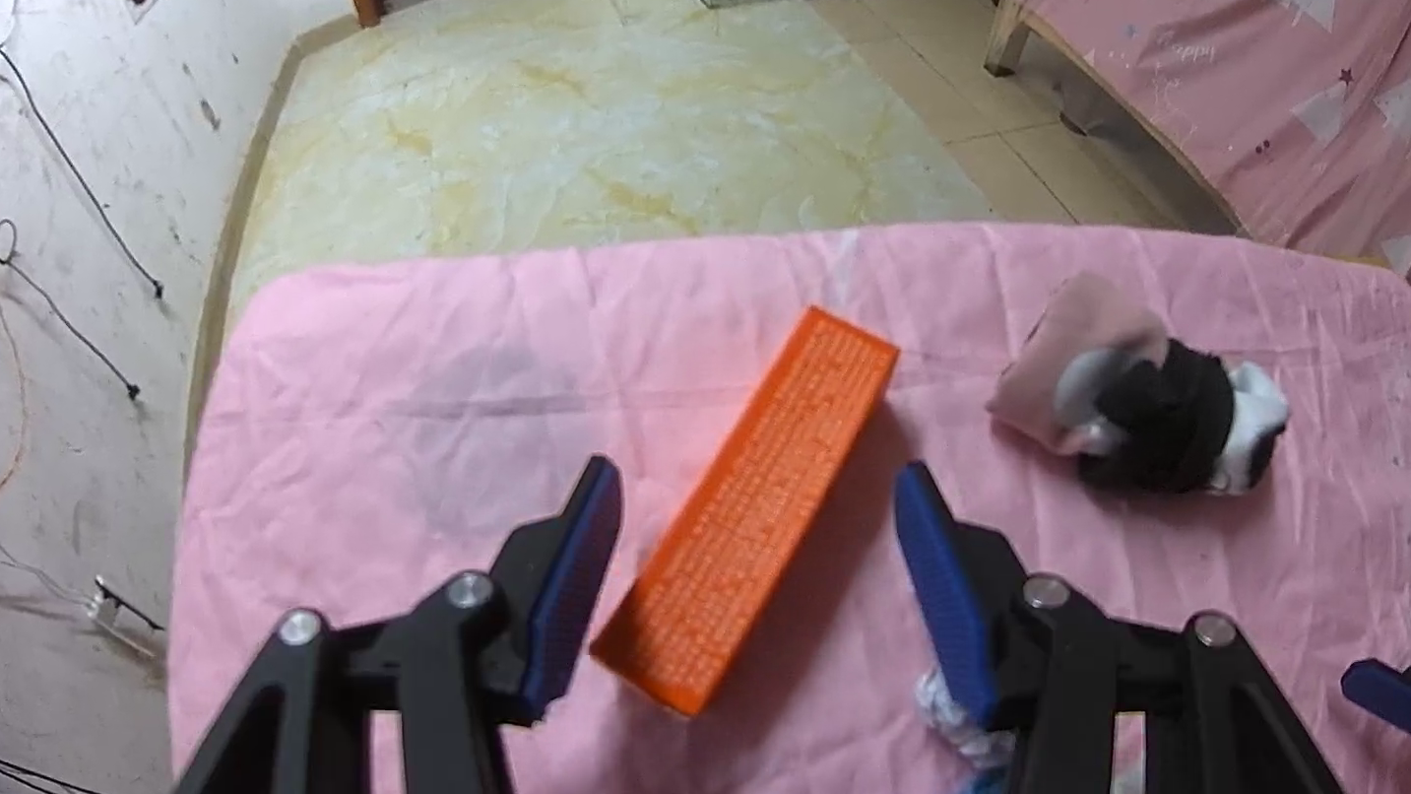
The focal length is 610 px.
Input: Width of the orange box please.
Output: 2.3 cm.
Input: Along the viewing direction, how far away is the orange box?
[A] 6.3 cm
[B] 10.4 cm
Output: B
